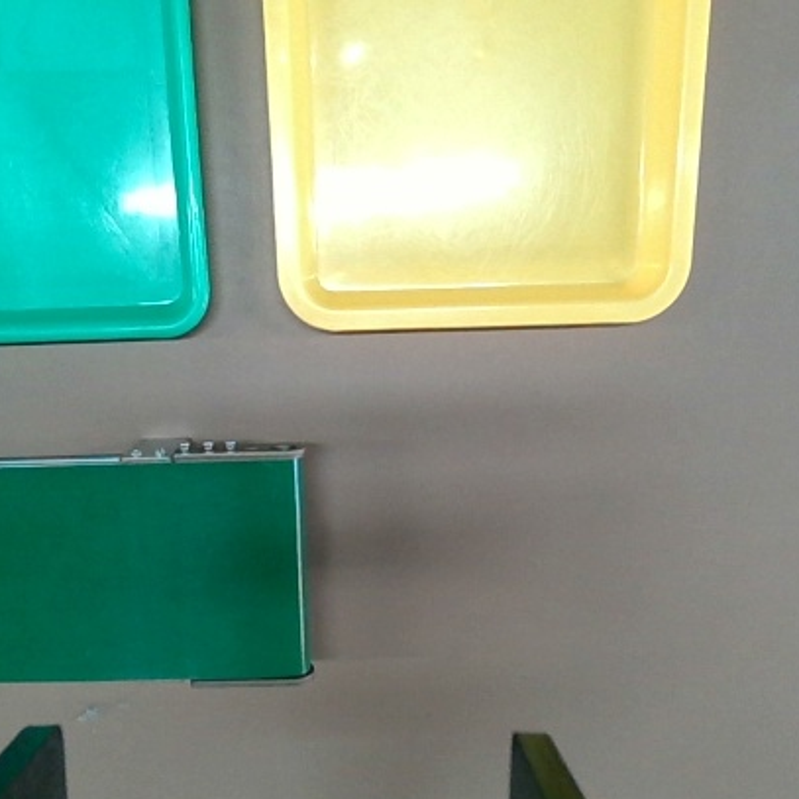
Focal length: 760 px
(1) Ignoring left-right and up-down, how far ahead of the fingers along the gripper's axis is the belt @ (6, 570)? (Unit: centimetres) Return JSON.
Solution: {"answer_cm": 32.6}
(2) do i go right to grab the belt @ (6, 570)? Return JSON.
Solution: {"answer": false}
